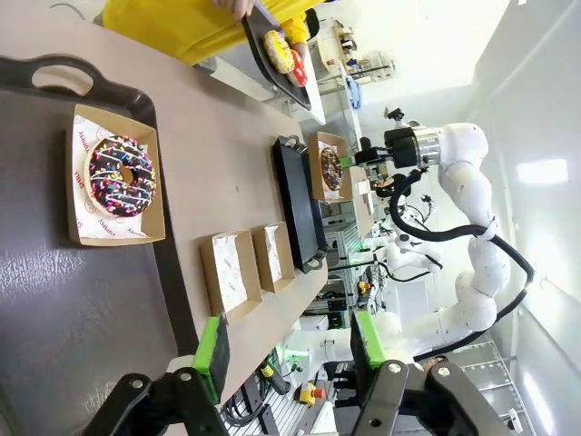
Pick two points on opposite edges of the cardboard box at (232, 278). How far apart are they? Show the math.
Actual span ≈ 15.1 cm
Edge pixels: (224, 233), (239, 317)
Span in pixels = sqrt((239 - 224)^2 + (317 - 233)^2) = 85 px
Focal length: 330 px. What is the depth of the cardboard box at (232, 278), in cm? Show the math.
Distance = focal length * actual span / span in pixels = 330 * 15.1 / 85 = 58.6 cm
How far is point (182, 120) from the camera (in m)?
0.511
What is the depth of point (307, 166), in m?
1.154
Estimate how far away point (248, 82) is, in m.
2.602
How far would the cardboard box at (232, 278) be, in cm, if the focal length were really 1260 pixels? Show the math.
Distance = focal length * actual span / span in pixels = 1260 * 15.1 / 85 = 223.8 cm
